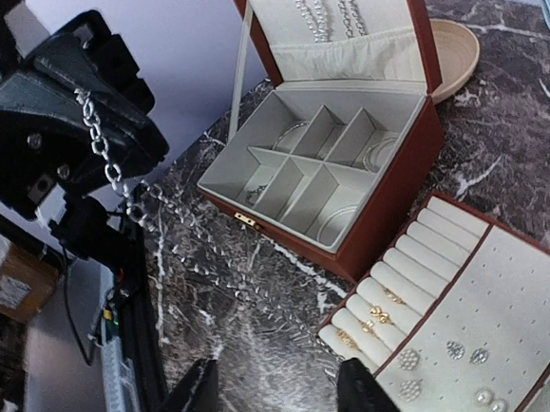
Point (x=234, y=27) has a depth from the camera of 58.8 cm.
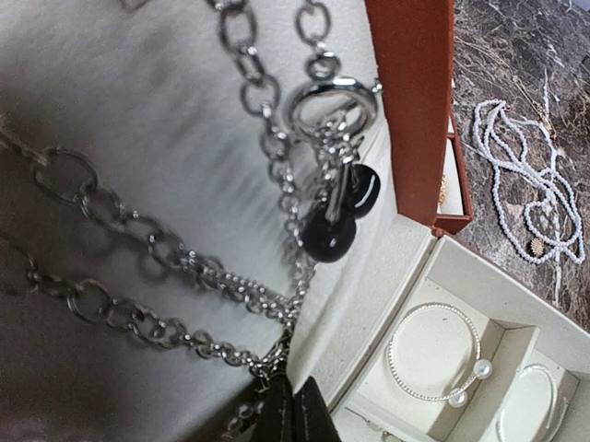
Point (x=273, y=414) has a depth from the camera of 6.9 cm.
